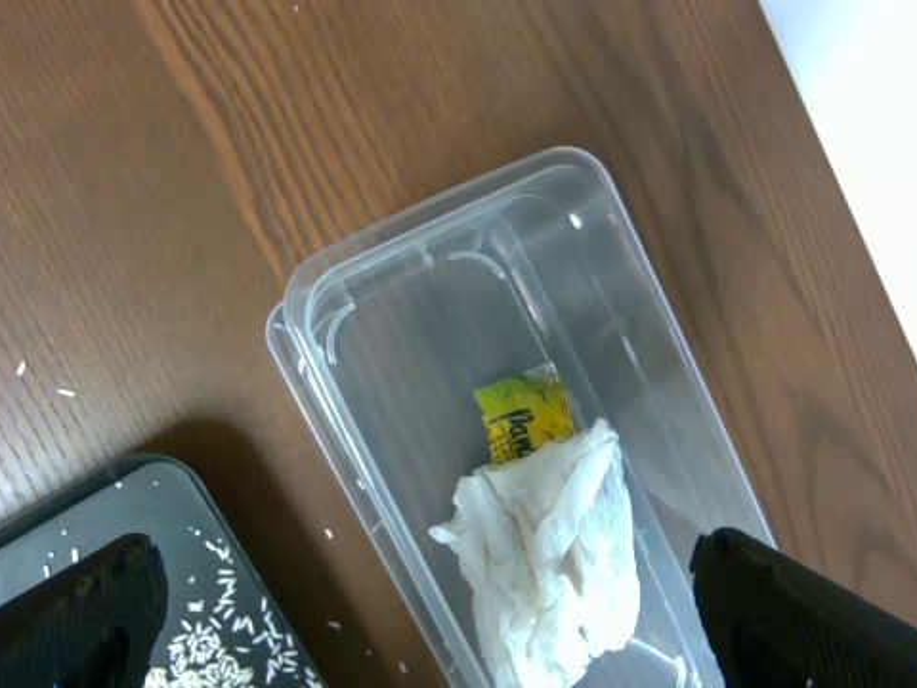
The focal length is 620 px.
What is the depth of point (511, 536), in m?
0.30
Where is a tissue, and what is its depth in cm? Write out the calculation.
Position in the image: (537, 534)
Edges: (474, 597), (630, 534)
Span in pixels = sqrt((630 - 474)**2 + (597 - 534)**2) = 168 px
True span ~ 8.6 cm
Depth = focal length * true span / span in pixels = 620 * 8.6 / 168 = 31.7 cm
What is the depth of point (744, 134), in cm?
39.0
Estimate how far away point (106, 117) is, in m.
0.29
